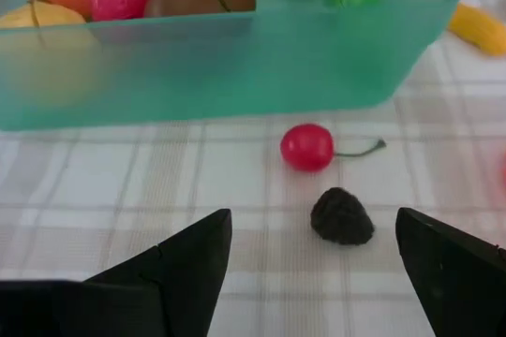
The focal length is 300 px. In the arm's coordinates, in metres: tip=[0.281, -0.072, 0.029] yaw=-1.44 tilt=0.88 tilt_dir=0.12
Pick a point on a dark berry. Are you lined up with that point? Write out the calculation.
Dark berry: pixel (342, 215)
Going straight down, the gripper lands at: (302, 248)
Error right in the picture ≈ 0.016 m
Error up in the picture ≈ 0.010 m
Picture right, in the arm's axes = (cos(yaw), sin(yaw)) = (cos(-1.44), sin(-1.44)) = (0.130, -0.991)
Picture up, in the arm's axes = (-sin(yaw), cos(yaw)) = (0.991, 0.130)
Move = error right * picture right + error up * picture up = 0.016 * (0.130, -0.991) + 0.010 * (0.991, 0.130) = (0.012, -0.015) m
Target = tip + move = (0.281, -0.072) + (0.012, -0.015) = (0.293, -0.087) m
Distance to move = sqrt(0.012^2 + (-0.015)^2) = 0.019 m
Lined up (within 0.02 m)? 0.019 < 0.02, so yes
